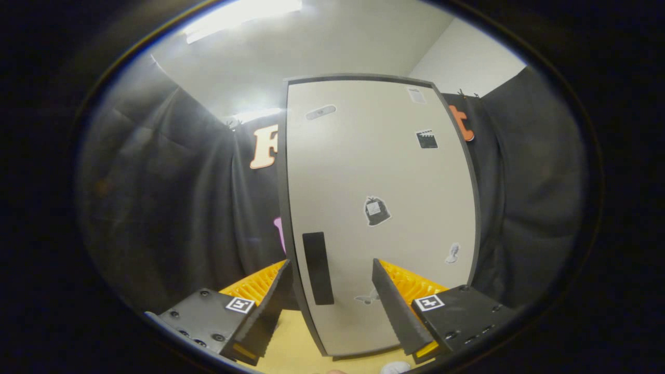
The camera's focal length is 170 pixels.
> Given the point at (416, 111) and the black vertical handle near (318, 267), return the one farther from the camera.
The point at (416, 111).
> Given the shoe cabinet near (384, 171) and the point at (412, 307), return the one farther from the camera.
The shoe cabinet near (384, 171).
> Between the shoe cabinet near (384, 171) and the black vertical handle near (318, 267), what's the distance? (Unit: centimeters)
18.1 cm.
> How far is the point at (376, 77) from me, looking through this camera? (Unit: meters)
0.263 m.
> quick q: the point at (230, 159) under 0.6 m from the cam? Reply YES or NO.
NO.
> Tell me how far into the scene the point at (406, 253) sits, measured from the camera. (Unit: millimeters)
219 mm.
